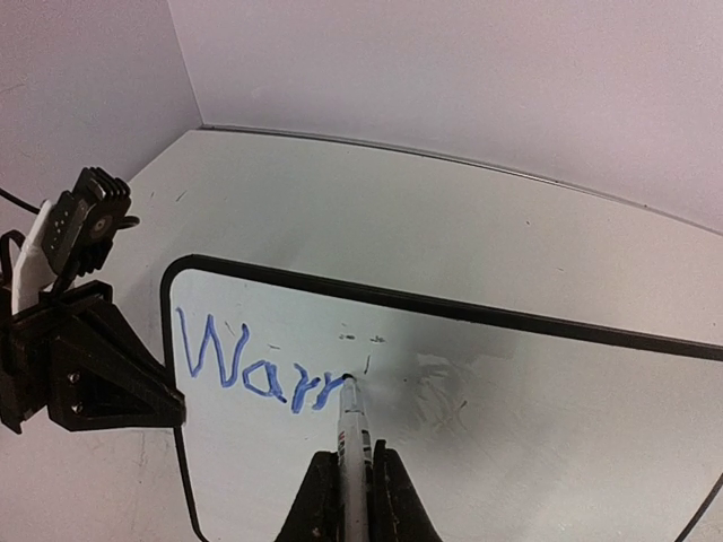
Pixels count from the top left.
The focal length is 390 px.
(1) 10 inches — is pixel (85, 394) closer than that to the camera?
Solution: Yes.
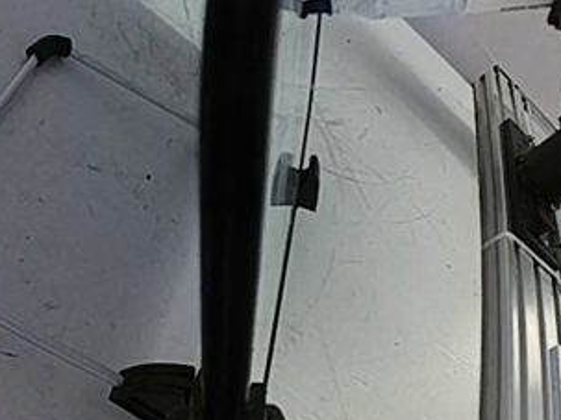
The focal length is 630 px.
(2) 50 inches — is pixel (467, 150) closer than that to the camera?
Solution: Yes.
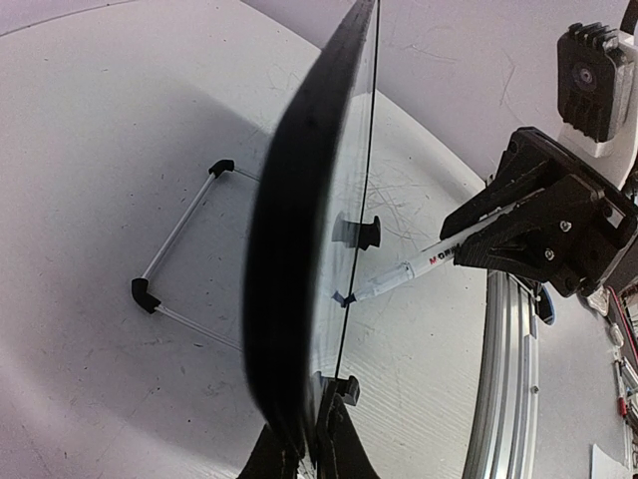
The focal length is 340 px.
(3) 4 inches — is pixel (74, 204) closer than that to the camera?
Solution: No.
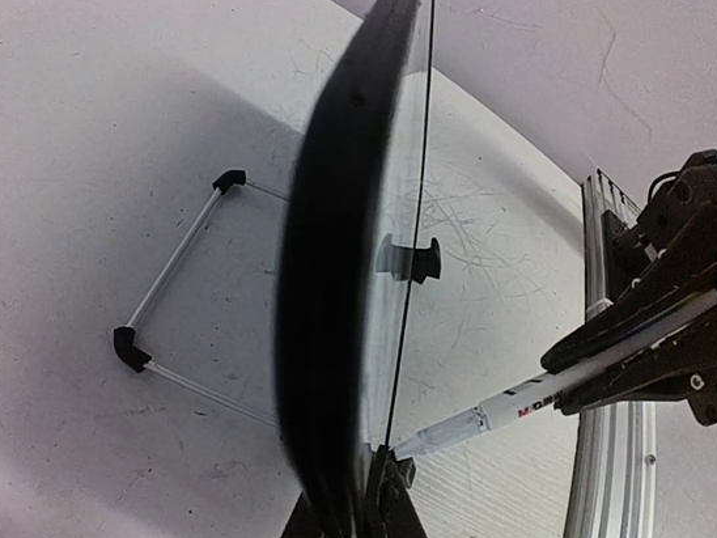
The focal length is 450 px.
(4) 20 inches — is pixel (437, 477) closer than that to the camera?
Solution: Yes.
